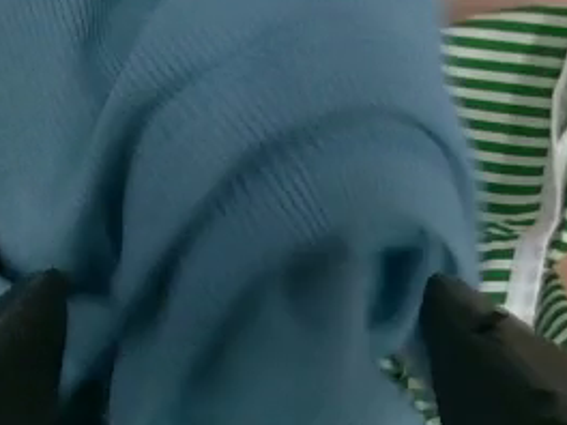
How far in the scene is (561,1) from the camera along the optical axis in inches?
15.94

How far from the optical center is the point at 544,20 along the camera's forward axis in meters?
0.385

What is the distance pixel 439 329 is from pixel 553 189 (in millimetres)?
254

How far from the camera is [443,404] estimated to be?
0.137 metres

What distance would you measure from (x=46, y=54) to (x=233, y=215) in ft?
0.165

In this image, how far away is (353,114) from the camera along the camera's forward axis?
151 mm

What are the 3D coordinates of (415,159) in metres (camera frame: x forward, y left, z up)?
(0.155, -0.024, 0.010)

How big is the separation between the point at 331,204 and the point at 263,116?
2.0 cm

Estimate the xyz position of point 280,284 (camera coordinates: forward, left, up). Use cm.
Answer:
(14.5, 0.1, -1.2)

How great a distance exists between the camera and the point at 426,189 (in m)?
0.154

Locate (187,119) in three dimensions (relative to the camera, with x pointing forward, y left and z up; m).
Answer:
(0.149, 0.017, 0.017)

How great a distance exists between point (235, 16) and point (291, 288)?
0.167ft

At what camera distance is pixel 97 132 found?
15.4cm

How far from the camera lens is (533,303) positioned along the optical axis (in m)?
0.353

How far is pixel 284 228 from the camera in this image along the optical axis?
146 millimetres

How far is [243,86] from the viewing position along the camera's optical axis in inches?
5.92
